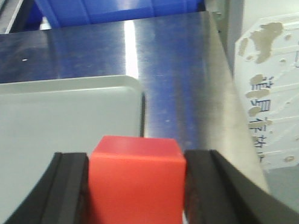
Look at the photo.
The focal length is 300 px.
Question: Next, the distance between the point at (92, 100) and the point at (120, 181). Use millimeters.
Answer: About 330 mm.

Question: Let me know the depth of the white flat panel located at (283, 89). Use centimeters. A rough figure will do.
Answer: About 94 cm.

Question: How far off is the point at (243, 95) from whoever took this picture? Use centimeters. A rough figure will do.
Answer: About 94 cm.

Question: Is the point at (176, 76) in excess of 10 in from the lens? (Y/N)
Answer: Y.

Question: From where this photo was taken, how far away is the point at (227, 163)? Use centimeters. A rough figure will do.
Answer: About 11 cm.

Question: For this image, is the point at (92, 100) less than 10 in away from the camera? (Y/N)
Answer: N.

